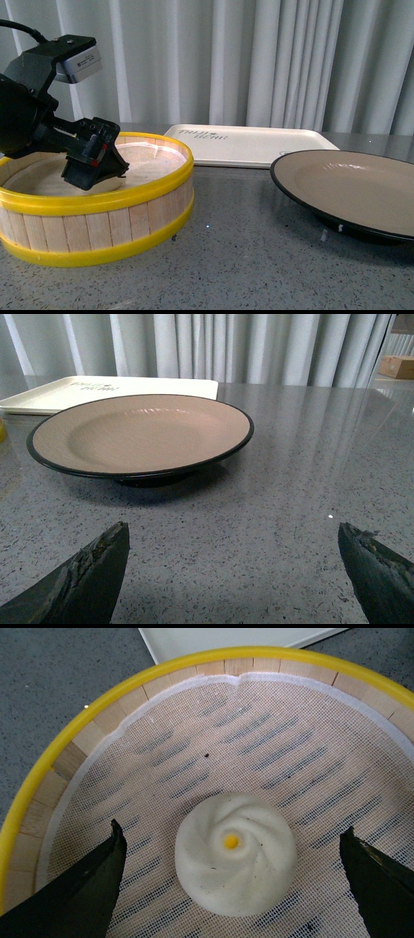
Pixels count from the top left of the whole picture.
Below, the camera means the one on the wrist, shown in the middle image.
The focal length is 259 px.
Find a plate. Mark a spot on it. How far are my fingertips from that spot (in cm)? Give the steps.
Where the fingertips would meet: pixel (227, 529), depth ≈ 10.0 cm
Plate: pixel (139, 433), depth ≈ 32.4 cm
Ahead = object depth - fingertip depth = 32.4 - 10.0 = 22.4 cm
Right of the fingertips ≈ -9.3 cm
Down from the fingertips ≈ -7.2 cm
Straight-line distance = √(ahead² + right² + down²) = √(22.4² + (-9.3)² + (-7.2)²) = 25.3 cm
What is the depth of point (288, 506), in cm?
23.3
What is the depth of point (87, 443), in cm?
27.7
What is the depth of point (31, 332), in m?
0.685
